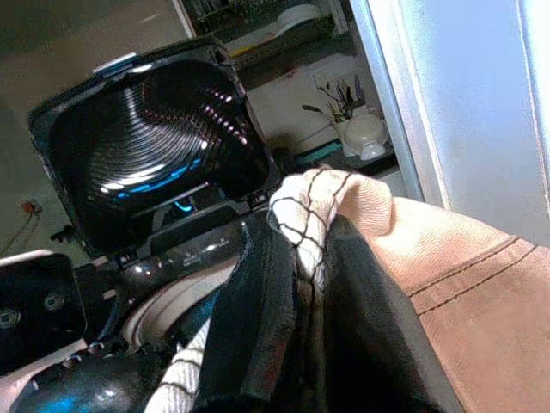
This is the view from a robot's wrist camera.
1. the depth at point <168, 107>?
29.1 in
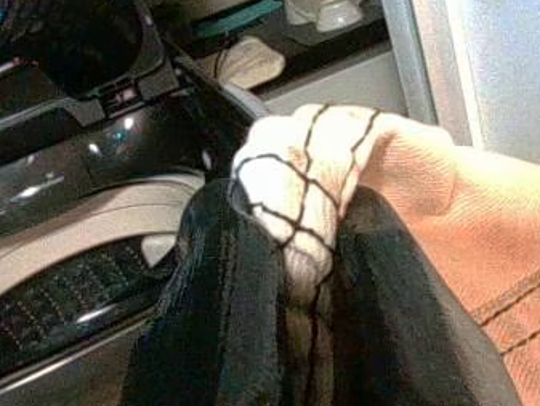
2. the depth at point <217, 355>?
2.4 in
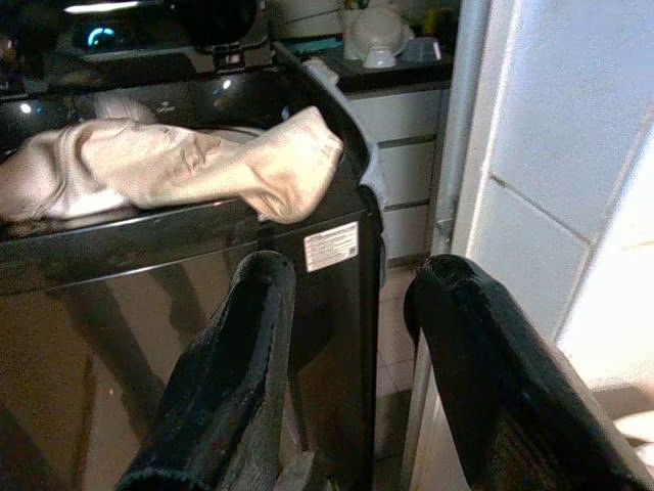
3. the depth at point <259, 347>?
2.5 in
